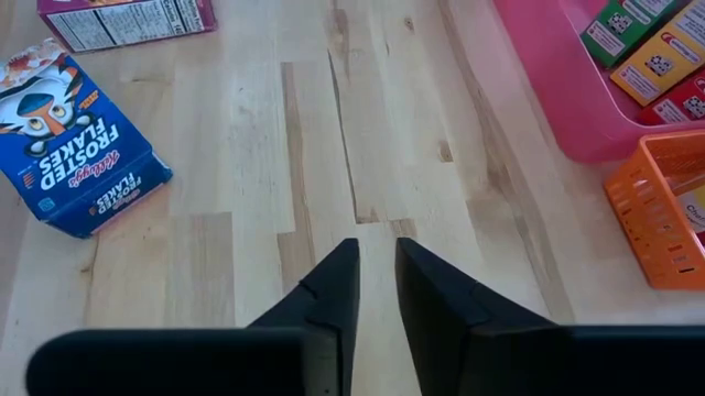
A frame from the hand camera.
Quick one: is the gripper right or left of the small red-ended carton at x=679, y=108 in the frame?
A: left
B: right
A
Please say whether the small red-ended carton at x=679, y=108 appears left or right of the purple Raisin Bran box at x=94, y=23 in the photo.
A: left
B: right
B
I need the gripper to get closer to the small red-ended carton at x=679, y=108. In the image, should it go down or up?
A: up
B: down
A
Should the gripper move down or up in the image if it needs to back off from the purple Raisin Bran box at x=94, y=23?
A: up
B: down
B
